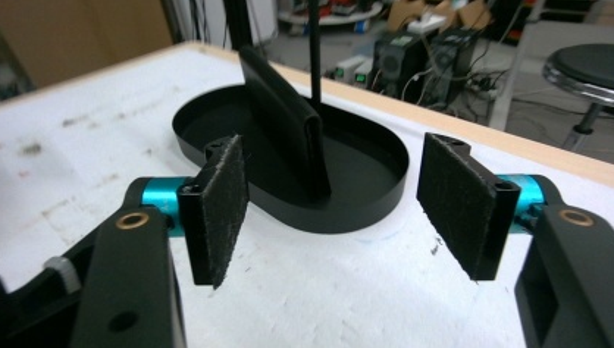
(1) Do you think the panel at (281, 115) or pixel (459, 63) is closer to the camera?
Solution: the panel at (281, 115)
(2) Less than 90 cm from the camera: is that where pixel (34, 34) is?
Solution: no
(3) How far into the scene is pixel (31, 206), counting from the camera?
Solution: about 32.4 cm
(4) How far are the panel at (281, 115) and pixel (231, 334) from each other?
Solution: about 18.2 cm
